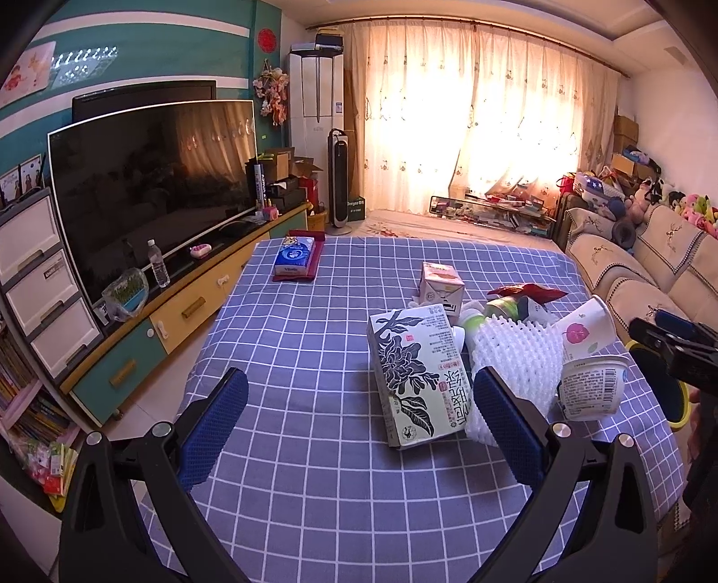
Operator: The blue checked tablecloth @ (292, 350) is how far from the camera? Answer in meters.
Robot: Around 0.31m
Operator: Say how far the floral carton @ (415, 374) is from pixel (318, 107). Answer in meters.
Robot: Around 2.59m
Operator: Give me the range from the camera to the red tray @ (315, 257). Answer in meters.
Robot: Around 0.46m
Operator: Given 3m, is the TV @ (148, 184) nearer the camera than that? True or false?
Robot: True
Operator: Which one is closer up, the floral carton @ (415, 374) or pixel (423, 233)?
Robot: The floral carton @ (415, 374)
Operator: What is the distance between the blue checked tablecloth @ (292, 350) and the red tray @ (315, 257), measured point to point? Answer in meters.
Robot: Around 0.20m
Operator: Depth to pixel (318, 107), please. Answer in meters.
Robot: Around 2.07m
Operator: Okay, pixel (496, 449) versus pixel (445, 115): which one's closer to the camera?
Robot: Pixel (496, 449)
